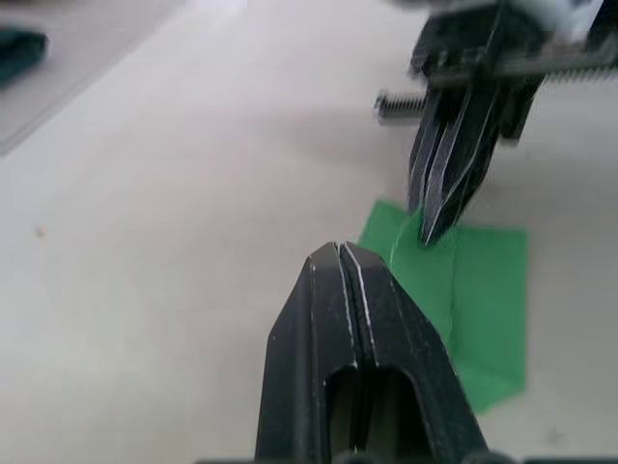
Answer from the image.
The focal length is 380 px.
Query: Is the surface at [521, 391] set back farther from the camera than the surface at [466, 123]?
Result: no
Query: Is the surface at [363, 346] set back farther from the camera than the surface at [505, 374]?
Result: no
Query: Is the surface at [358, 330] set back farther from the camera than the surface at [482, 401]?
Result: no
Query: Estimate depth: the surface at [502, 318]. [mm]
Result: 145 mm
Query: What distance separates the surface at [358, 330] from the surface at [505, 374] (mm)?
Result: 98 mm
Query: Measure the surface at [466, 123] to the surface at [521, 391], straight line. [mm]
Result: 103 mm
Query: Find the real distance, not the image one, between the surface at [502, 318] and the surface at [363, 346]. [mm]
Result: 107 mm
